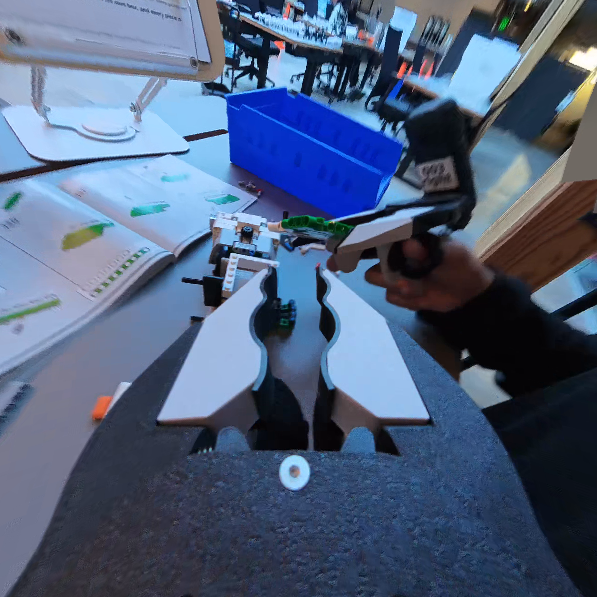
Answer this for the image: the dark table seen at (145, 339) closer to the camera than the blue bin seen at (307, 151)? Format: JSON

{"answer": true}

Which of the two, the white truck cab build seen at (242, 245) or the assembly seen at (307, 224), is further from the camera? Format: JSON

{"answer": "white truck cab build"}

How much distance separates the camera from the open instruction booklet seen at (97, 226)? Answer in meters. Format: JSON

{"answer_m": 0.270}

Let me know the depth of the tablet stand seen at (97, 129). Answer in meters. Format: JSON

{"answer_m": 0.402}

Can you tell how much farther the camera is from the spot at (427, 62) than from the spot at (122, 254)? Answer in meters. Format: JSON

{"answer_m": 4.591}

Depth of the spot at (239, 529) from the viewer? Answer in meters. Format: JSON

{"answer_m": 0.042}

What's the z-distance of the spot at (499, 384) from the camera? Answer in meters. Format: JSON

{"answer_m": 0.330}

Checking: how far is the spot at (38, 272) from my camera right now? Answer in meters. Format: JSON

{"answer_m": 0.239}

